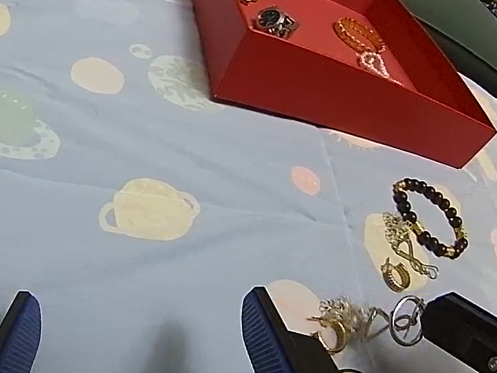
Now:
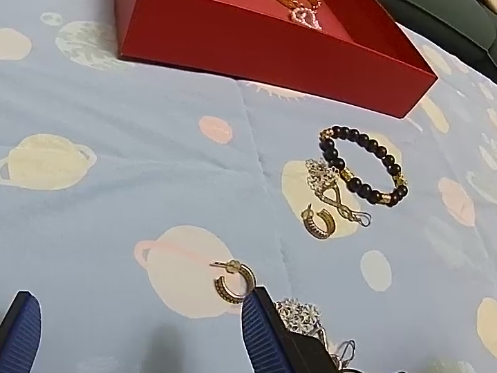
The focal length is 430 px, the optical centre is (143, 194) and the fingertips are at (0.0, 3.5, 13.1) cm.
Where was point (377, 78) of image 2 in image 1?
[442, 130]
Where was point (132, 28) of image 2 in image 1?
[229, 70]
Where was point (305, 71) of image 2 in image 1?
[379, 120]
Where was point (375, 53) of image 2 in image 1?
[437, 103]
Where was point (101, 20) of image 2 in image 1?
[188, 56]
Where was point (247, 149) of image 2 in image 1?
[333, 201]
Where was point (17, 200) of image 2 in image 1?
[126, 249]
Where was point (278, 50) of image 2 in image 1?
[357, 98]
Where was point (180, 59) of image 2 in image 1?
[268, 104]
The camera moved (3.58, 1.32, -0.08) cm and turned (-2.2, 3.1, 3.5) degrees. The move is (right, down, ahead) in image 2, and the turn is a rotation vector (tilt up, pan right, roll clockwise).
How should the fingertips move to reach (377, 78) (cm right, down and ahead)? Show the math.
In image 1: (442, 130)
Lens distortion: too large to triangulate
Estimated depth ≈ 26.3 cm
Right of the camera ≈ 16.5 cm
Down from the camera ≈ -8.1 cm
Offset = (right, down, depth) - fingertips = (16.5, -8.1, 26.3) - (0.0, 3.5, 13.1) = (16.5, -11.6, 13.2) cm
Would the fingertips close on that exact spot? no
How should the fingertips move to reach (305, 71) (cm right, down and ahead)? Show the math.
In image 1: (379, 120)
Lens distortion: too large to triangulate
Estimated depth ≈ 25.6 cm
Right of the camera ≈ 10.5 cm
Down from the camera ≈ -7.9 cm
Offset = (right, down, depth) - fingertips = (10.5, -7.9, 25.6) - (0.0, 3.5, 13.1) = (10.5, -11.4, 12.5) cm
Would the fingertips close on that exact spot? no
